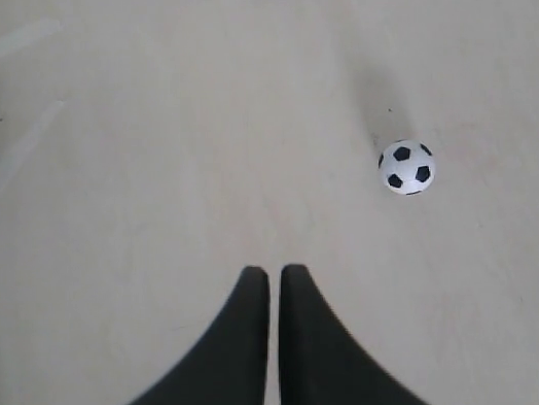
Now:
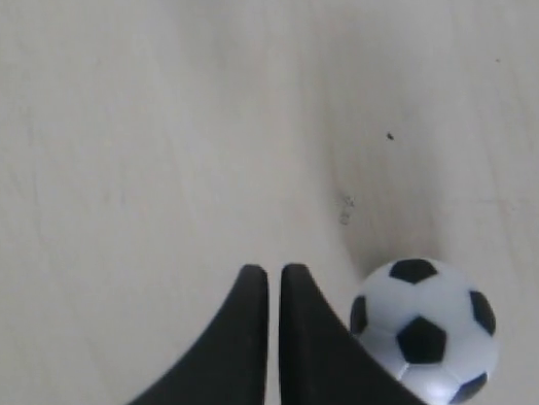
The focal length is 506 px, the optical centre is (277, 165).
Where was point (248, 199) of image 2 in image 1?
[336, 143]
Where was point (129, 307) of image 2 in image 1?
[288, 191]
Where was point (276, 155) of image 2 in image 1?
[346, 125]
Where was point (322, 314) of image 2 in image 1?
on the gripper
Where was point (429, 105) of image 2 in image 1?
[404, 102]
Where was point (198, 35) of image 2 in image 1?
[315, 86]
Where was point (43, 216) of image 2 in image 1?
[253, 158]
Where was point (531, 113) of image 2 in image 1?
[442, 102]
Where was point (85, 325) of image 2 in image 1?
[269, 200]
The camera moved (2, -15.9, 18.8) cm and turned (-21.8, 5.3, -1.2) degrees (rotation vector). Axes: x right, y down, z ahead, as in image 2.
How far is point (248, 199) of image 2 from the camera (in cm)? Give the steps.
Same point in image 1: (336, 143)
Lens distortion: small
Without the rotation = (336, 143) rotated by (21.8, -5.3, 1.2) degrees = (294, -62)
Disparity in y = -62 - 199 = -261 px
Pixels from centre = -62 - 165 = -227 px
Depth = (focal length * move down - pixels from centre * move ahead) / disparity = (506 * (-15.9) - (-227) * 18.8) / (-261) = (-8045.4 - (-4267.6)) / (-261) = -3777.8 / (-261) = 14.5 cm
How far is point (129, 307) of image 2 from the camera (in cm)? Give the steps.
Same point in image 1: (288, 191)
Lens distortion: small
Without the rotation = (288, 191) rotated by (21.8, -5.3, 1.2) degrees = (241, -8)
Disparity in y = -8 - 307 = -315 px
Pixels from centre = -8 - 165 = -173 px
Depth = (focal length * move down - pixels from centre * move ahead) / disparity = (506 * (-15.9) - (-173) * 18.8) / (-315) = (-8045.4 - (-3252.4)) / (-315) = -4793 / (-315) = 15.2 cm
